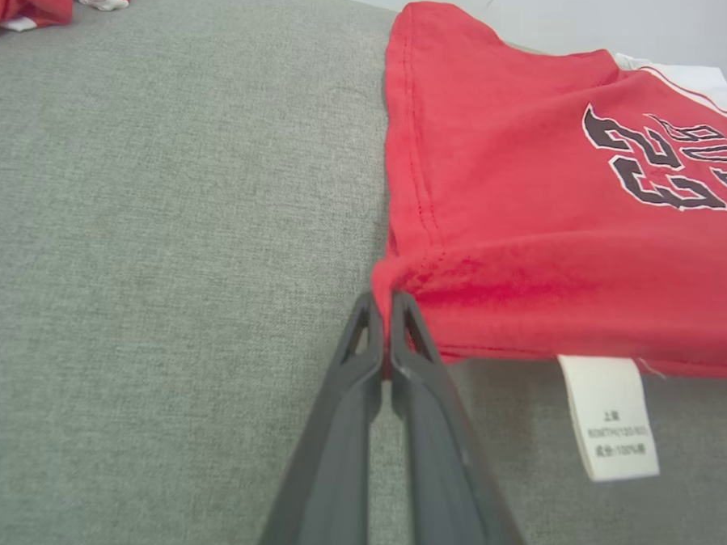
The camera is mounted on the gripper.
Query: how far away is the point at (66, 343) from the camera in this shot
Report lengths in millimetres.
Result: 122 mm.
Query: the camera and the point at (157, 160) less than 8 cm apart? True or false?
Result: False.
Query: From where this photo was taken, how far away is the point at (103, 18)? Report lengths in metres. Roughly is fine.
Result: 0.23 m.
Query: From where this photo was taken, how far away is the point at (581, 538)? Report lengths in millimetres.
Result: 119 mm.
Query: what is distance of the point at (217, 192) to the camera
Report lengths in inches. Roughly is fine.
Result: 6 in.
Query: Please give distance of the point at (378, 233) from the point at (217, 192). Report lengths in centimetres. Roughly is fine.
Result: 7 cm.
